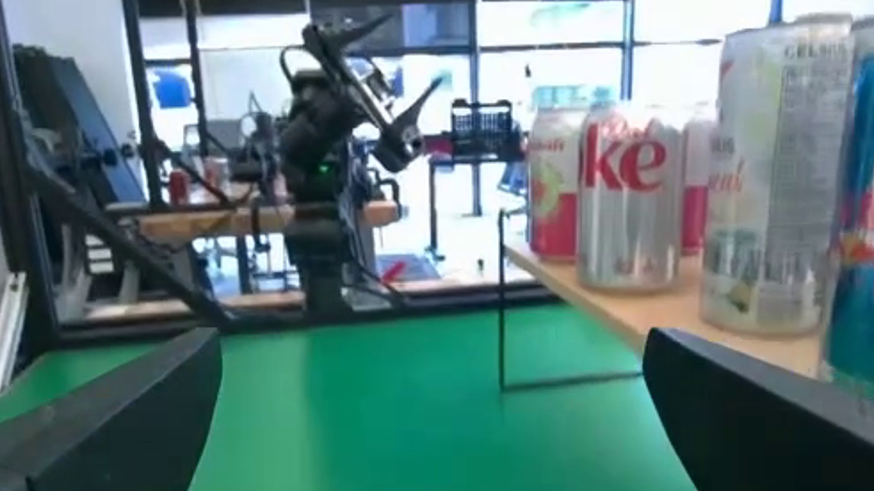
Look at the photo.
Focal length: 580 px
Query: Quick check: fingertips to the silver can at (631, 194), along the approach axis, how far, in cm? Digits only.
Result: 28.5
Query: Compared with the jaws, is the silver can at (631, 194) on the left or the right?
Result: right
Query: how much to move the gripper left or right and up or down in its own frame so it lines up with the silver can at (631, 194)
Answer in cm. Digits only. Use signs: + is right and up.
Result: (15.3, -3.9)
